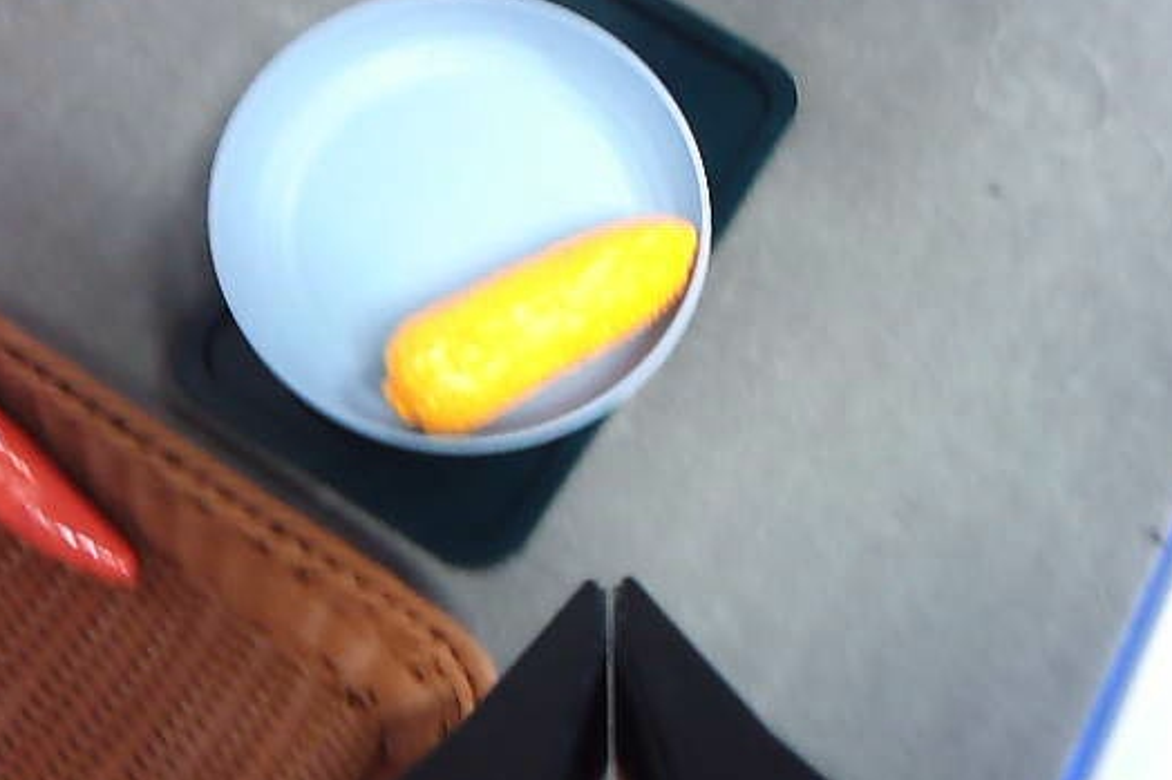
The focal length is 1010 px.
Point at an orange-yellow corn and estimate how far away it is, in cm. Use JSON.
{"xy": [540, 320], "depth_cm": 39.5}
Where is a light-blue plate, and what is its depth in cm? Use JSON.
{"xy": [394, 137], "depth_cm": 45.9}
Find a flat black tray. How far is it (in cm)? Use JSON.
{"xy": [741, 74], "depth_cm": 47.9}
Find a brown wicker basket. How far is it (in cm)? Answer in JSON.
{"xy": [168, 700], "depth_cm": 37.2}
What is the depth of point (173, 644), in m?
0.378
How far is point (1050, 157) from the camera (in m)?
0.480
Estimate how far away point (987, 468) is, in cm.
43.1
